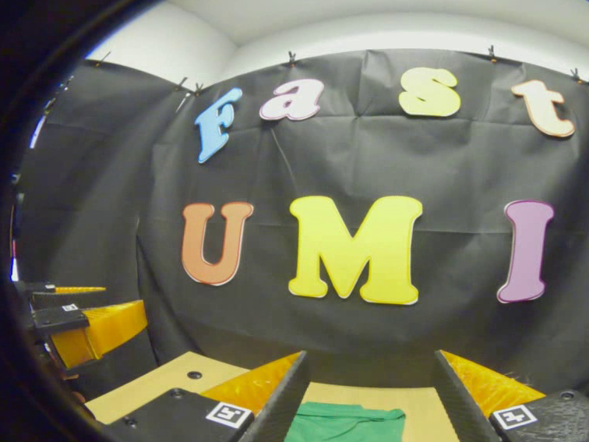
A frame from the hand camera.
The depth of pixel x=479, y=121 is 54 centimetres.
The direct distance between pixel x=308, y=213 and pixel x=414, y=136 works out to 39 centimetres.
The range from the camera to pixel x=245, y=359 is 70 centimetres.
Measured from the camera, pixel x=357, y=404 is 50 centimetres away.
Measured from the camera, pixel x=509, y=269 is 43 centimetres away.
